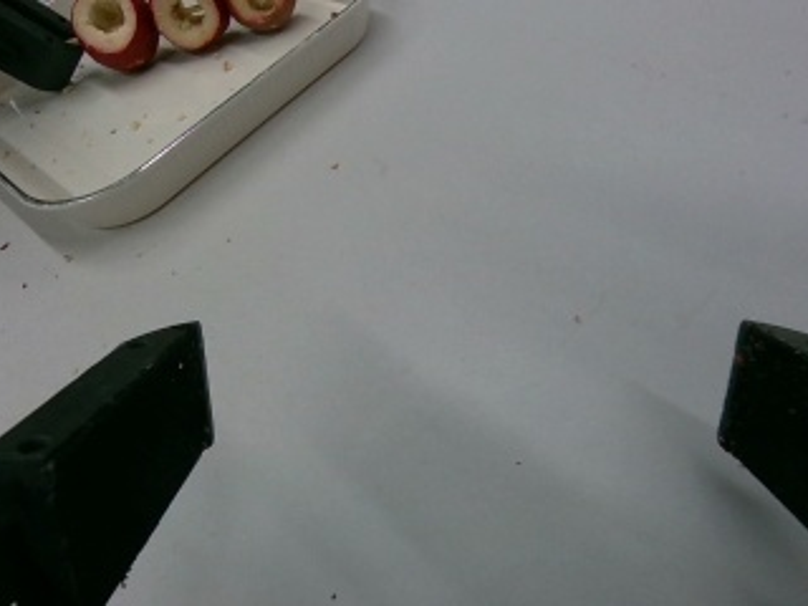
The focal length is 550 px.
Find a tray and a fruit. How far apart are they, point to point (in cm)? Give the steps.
Tray: at (89, 152), depth ≈ 19.9 cm
Fruit: at (114, 26), depth ≈ 20.5 cm
Gap across the image ≈ 5.0 cm
Depth gap = 20.5 - 19.9 = 0.6 cm
Straight-line distance = √(gap across the image² + depth gap²) = √(5.0² + 0.6²) = 5.0 cm
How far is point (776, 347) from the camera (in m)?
0.077
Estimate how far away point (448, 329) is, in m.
0.131
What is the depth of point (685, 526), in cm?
9.8
